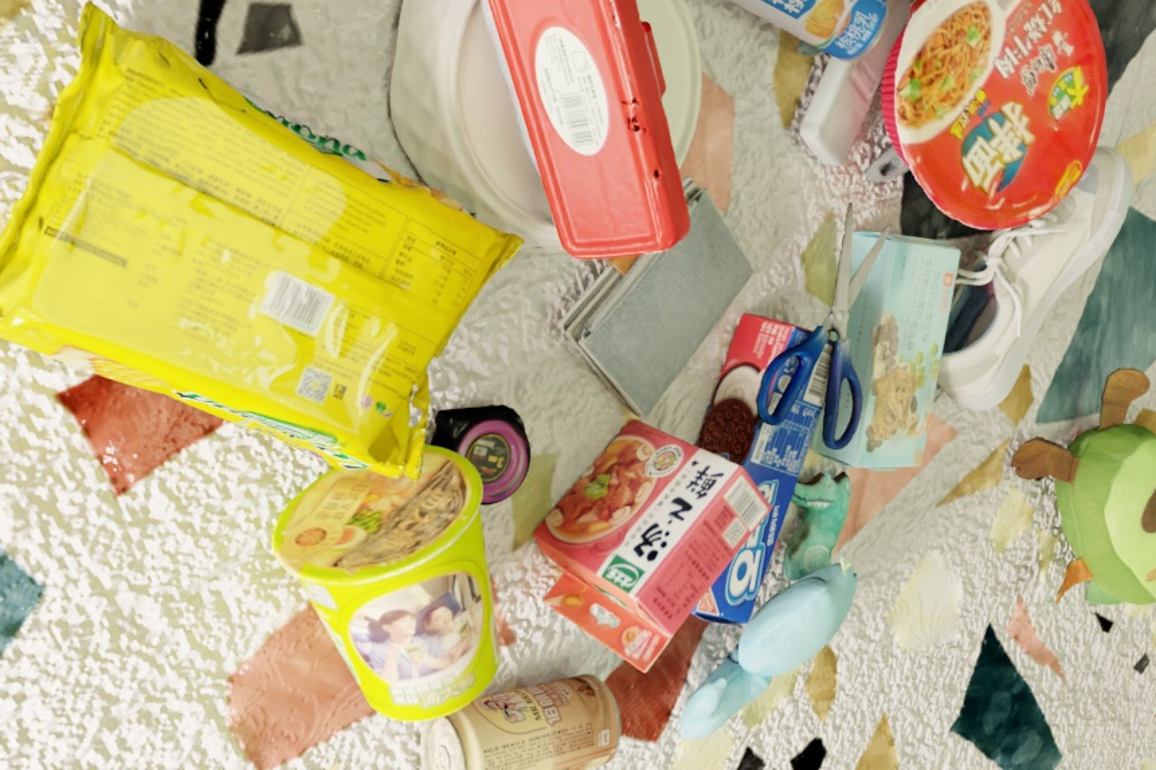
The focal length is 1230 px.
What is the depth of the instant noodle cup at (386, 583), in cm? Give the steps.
Endpoints: (424, 447), (422, 721)
Actual size ≈ 15.1 cm
Size in the image = sqrt((424 - 422)^2 + (721 - 447)^2) = 274 px
Distance from the camera = focal length * actual size / size in the image = 1230 * 15.1 / 274 = 67.8 cm
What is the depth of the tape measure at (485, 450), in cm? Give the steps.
Endpoints: (430, 443), (529, 443)
Actual size ≈ 5.8 cm
Size in the image = 529 - 430 = 99 px
Distance from the camera = focal length * actual size / size in the image = 1230 * 5.8 / 99 = 72.1 cm
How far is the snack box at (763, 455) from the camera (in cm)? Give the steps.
Endpoints: (783, 322), (726, 624)
Actual size ≈ 21.2 cm
Size in the image = sqrt((783 - 726)^2 + (624 - 322)^2) = 307 px
Distance from the camera = focal length * actual size / size in the image = 1230 * 21.2 / 307 = 84.9 cm
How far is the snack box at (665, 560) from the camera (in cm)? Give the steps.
Endpoints: (705, 450), (574, 624)
Actual size ≈ 13.5 cm
Size in the image = sqrt((705 - 574)^2 + (624 - 450)^2) = 218 px
Distance from the camera = focal length * actual size / size in the image = 1230 * 13.5 / 218 = 76.2 cm
